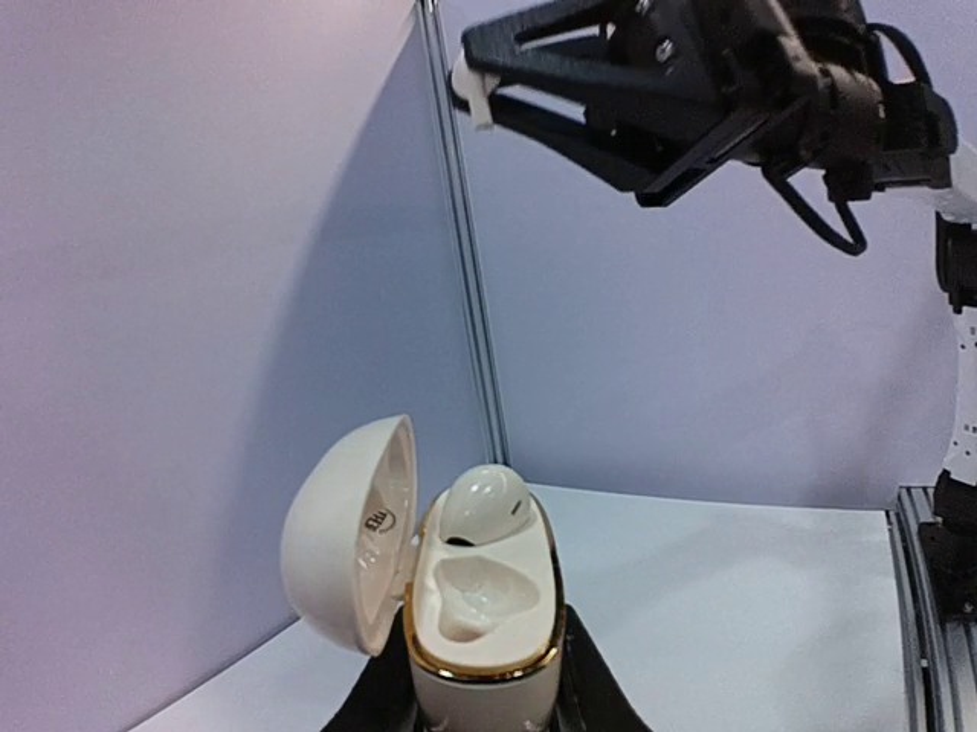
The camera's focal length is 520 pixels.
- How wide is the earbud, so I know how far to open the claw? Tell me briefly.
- Approximately 1.4 cm.
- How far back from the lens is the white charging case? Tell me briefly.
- 6.7 cm.
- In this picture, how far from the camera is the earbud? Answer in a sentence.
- The camera is 8.1 cm from the earbud.
